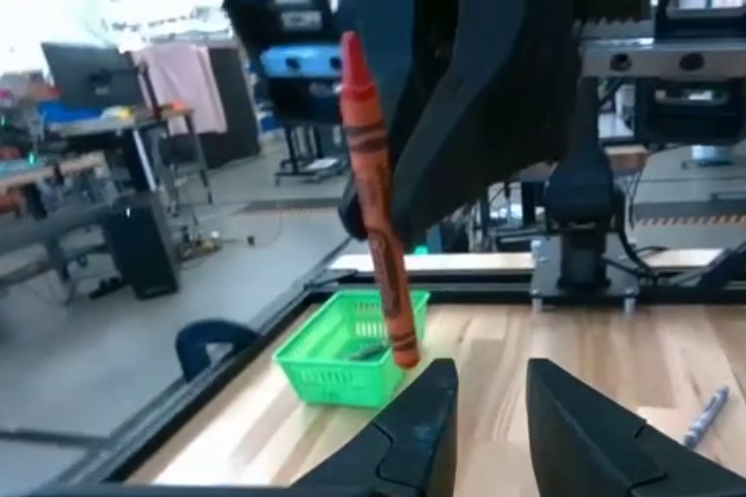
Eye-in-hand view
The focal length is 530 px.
If you numbered the grey crayon at column 706, row 420 and the orange crayon at column 360, row 110 from right to left, which would get number 1: the orange crayon at column 360, row 110 or the grey crayon at column 706, row 420?
the grey crayon
If I flick the grey crayon at column 706, row 420 sideways toward whichever left-or-right border of the image is closest, does it go right or left?
right
Scanning the photo bottom row first and moving up, which gets encountered later, the grey crayon at column 706, row 420 or the orange crayon at column 360, row 110?
the orange crayon
If a printer prints this photo starting from its top edge, which of the orange crayon at column 360, row 110 or the grey crayon at column 706, row 420 gets printed first?
the orange crayon
